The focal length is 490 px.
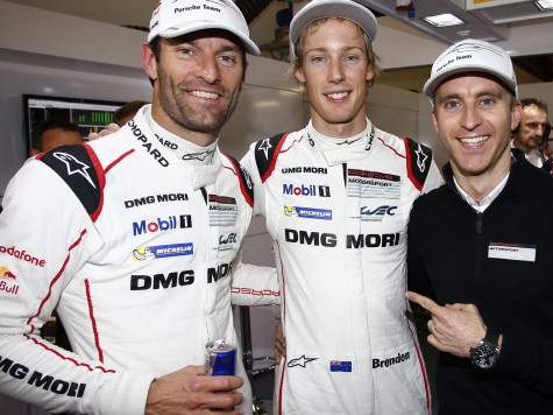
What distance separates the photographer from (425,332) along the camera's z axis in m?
5.02

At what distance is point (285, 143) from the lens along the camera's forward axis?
71.1 inches

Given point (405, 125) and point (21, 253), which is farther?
point (405, 125)

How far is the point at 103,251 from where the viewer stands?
1.23m

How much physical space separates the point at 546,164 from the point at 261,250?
7.60 ft

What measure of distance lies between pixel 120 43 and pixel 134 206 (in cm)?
283

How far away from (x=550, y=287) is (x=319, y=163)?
2.67 ft

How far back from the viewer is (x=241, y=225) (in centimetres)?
157

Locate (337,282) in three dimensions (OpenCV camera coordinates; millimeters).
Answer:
(199, 245, 1578)

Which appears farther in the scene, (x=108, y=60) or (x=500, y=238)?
(x=108, y=60)

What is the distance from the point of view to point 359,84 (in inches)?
65.4

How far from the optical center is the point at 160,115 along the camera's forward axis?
4.57 feet

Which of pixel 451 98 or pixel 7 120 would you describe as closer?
pixel 451 98

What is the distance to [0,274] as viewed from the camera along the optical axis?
3.66 ft

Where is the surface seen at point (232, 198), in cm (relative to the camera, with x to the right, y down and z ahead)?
(-13, -3, 151)

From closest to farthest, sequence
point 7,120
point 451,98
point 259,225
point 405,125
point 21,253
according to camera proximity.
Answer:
point 21,253, point 451,98, point 7,120, point 259,225, point 405,125

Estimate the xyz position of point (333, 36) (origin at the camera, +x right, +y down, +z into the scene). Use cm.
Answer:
(20, -59, 167)

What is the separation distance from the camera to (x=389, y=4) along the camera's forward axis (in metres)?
3.79

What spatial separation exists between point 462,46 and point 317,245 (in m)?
0.77

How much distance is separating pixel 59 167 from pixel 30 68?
9.46 feet

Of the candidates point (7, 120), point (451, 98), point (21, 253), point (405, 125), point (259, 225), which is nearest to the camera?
point (21, 253)

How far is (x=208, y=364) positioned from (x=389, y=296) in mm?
713

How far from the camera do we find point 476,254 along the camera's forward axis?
52.1 inches
